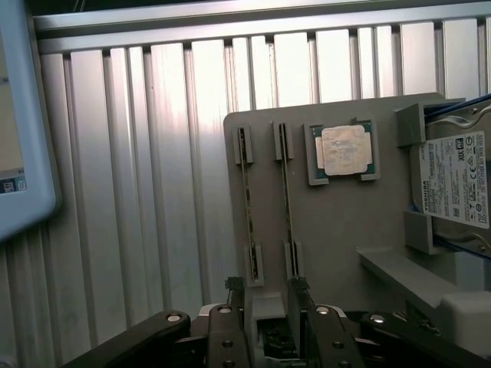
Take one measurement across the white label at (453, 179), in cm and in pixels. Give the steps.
True span ≈ 6.0 cm
Endpoints: (451, 137), (456, 220)
Span in pixels = √((456 − 451)² + (220 − 137)²) = 83 px
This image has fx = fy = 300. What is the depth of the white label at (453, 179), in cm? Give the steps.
Depth = focal length × true span ÷ span in pixels = 300 × 6.0 ÷ 83 = 21.7 cm
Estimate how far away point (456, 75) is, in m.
0.283
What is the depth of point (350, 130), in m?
0.267
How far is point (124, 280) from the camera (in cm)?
30.0
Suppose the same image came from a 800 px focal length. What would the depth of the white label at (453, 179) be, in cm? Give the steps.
Depth = focal length × true span ÷ span in pixels = 800 × 6.0 ÷ 83 = 57.8 cm
